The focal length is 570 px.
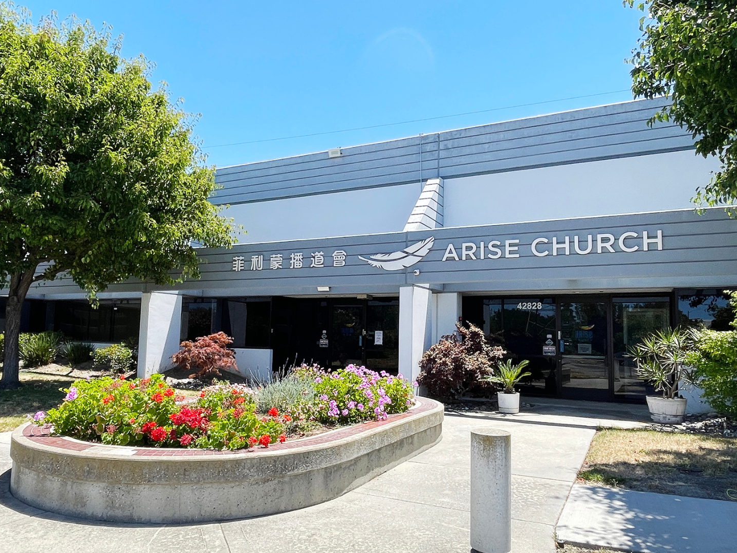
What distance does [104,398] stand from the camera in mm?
5988

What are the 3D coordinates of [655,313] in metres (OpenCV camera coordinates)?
(6.79, 0.87, 13.76)

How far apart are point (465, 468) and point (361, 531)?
2666 mm

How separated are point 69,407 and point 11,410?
6120 millimetres

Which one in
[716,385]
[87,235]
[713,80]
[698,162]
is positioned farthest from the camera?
[698,162]

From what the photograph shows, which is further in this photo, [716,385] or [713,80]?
[716,385]

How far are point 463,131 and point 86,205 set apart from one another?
1066cm

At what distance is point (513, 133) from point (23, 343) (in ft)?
55.9

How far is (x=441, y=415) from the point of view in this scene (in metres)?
9.01

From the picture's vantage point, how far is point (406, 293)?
12820 millimetres

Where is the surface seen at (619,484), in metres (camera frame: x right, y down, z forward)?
(2.77, 2.29, 6.40)

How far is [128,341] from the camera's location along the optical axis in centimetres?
1894

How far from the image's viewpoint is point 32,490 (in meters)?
5.24

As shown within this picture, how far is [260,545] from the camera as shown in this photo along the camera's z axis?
4.41 metres

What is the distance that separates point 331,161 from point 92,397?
1393 cm

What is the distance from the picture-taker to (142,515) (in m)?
4.85

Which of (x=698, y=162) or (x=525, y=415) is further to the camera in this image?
(x=698, y=162)

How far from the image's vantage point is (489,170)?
16.3 meters

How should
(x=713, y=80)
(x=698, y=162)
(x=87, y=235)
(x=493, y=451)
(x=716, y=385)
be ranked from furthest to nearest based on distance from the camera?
(x=698, y=162) > (x=87, y=235) > (x=716, y=385) > (x=713, y=80) > (x=493, y=451)

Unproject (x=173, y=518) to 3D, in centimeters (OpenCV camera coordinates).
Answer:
(-170, 211, 487)

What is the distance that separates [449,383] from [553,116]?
8300mm

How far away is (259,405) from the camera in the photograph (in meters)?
7.47
